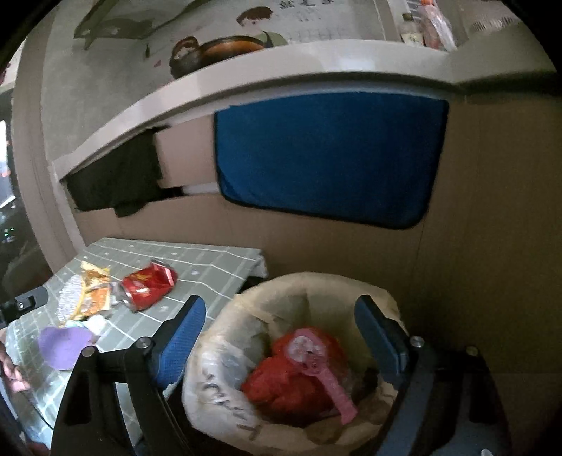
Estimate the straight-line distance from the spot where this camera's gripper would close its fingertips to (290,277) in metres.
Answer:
0.17

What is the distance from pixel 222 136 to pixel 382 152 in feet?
0.84

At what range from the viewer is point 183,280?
36.1 cm

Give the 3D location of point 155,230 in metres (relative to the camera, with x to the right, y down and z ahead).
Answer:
(-0.332, -0.018, 0.507)

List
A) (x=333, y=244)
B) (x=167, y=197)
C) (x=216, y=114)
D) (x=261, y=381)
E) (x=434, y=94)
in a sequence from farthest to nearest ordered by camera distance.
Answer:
(x=167, y=197) → (x=333, y=244) → (x=216, y=114) → (x=434, y=94) → (x=261, y=381)

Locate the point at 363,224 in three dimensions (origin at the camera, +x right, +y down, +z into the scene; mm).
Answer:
(142, -22, 347)

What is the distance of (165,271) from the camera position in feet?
1.08

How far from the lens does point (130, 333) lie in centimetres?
24.9

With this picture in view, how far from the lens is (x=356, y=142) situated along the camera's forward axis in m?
0.28

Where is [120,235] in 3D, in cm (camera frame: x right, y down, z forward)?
(-53.1, -0.8, 58.0)

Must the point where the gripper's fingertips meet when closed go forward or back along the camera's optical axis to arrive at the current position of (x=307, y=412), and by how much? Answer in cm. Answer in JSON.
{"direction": "forward", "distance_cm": 2.7}

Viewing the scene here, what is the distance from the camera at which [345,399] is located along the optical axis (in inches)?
5.29

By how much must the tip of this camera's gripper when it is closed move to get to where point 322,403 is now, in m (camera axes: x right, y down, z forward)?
(0.040, 0.122, 0.030)

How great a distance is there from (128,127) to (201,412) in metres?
0.53

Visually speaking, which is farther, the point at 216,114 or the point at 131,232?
the point at 131,232

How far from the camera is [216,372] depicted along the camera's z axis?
180 mm

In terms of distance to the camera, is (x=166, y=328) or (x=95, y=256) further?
(x=95, y=256)

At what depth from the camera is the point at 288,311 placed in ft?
0.92

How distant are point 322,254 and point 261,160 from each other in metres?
0.20

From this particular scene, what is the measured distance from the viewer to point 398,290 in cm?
38.5

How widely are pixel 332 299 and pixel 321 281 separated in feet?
0.10

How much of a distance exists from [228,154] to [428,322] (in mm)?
504

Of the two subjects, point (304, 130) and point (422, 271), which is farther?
point (422, 271)

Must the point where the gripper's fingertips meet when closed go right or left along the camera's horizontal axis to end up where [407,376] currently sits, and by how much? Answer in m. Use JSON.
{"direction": "right", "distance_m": 0.044}

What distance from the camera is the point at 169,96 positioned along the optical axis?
29.3 centimetres

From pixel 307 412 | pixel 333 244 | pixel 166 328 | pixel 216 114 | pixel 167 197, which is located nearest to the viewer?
pixel 166 328

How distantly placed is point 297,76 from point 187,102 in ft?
0.62
